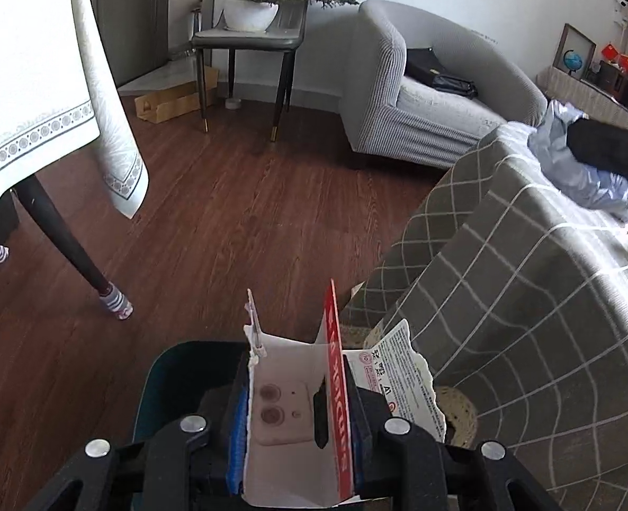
From this vantage point, how far off is the spot at [360, 260]? -> About 86.4 cm from the camera.
Taking 70 cm as the threshold, is the spot at [61, 218] beyond it from the camera? True or false? -> false
How far is the spot at [269, 56] located from the spot at [78, 442]? -> Estimated: 171.5 cm.
Check: the spot at [36, 402] nearer than 20 cm to camera? True or false? -> false
